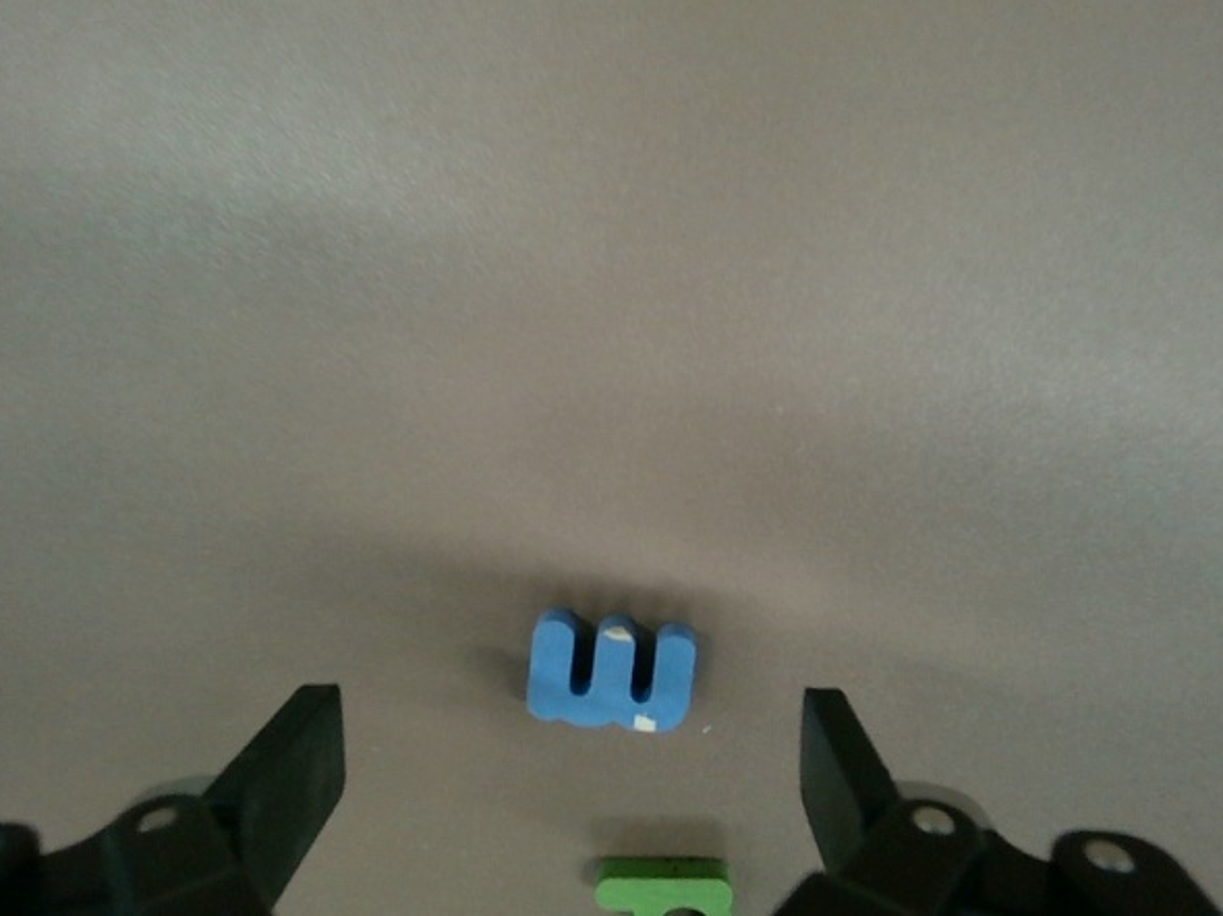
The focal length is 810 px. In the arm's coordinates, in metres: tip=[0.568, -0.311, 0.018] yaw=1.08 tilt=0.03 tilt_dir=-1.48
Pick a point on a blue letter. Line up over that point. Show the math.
Blue letter: pixel (610, 672)
Going straight down, the gripper lands at: (577, 703)
Offset right in the image ≈ 0.007 m
Offset up in the image ≈ 0.007 m
Image right, in the arm's axes = (cos(yaw), sin(yaw)) = (cos(1.08), sin(1.08)) = (0.471, 0.882)
Image up, in the arm's axes = (-sin(yaw), cos(yaw)) = (-0.882, 0.471)
Move = offset right × image right + offset up × image up = 0.007 × (0.471, 0.882) + 0.007 × (-0.882, 0.471) = (-0.003, 0.009) m
Goal = tip + move = (0.568, -0.311) + (-0.003, 0.009) = (0.565, -0.302) m
Length of the move = √((-0.003)² + 0.009²) = 0.009 m
Lined up already (within 0.02 m)? 0.009 < 0.02, so yes
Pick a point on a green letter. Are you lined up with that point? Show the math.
Green letter: pixel (662, 888)
Going straight down, the gripper lands at: (577, 703)
Offset right in the image ≈ 0.018 m
Offset up in the image ≈ -0.046 m
Image right, in the arm's axes = (cos(yaw), sin(yaw)) = (cos(1.08), sin(1.08)) = (0.471, 0.882)
Image up, in the arm's axes = (-sin(yaw), cos(yaw)) = (-0.882, 0.471)
Move = offset right × image right + offset up × image up = 0.018 × (0.471, 0.882) + (-0.046) × (-0.882, 0.471) = (0.049, -0.006) m
Goal = tip + move = (0.568, -0.311) + (0.049, -0.006) = (0.617, -0.317) m
Length of the move = √(0.049² + (-0.006)²) = 0.049 m
Lined up (within 0.02 m)? 0.049 ≥ 0.02, so no
